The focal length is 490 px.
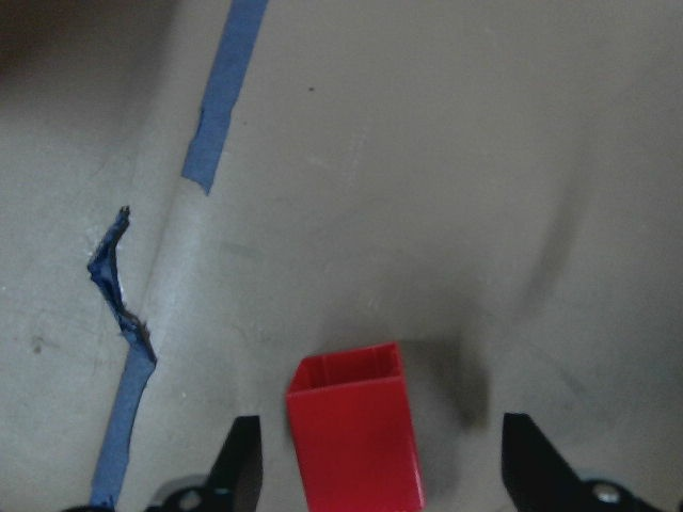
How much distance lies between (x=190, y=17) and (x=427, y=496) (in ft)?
0.541

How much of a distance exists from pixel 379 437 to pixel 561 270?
7.3cm

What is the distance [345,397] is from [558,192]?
0.085m

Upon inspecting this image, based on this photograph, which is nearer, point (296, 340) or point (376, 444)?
point (376, 444)

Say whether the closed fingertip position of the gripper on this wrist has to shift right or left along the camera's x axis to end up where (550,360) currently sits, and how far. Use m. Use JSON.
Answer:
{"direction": "right", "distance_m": 0.051}

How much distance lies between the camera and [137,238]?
154mm

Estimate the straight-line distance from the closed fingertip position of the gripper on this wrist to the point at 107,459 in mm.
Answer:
91

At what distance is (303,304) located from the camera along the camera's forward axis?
15.3cm

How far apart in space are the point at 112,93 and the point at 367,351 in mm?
110

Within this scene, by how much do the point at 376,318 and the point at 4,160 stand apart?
0.126m

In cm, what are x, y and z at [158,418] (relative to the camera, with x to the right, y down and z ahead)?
(-6.2, 5.4, 16.0)

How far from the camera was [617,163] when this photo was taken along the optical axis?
0.143 m

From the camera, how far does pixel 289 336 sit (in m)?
0.155

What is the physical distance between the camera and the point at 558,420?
15.3 cm

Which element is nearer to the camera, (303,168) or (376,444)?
(376,444)

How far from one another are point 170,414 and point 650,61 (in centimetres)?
18.0

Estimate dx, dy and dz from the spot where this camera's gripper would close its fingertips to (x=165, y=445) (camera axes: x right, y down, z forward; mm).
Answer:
(-70, 3, 2)

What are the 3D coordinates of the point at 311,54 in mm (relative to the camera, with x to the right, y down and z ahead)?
(-11, -58, 144)

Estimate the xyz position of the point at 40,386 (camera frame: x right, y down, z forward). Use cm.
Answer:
(-10.1, 4.4, 16.1)

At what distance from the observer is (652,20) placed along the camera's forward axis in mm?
137

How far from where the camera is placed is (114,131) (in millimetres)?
150

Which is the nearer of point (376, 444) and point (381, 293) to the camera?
point (376, 444)

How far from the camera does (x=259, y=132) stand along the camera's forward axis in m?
0.147

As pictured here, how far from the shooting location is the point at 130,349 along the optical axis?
0.519ft
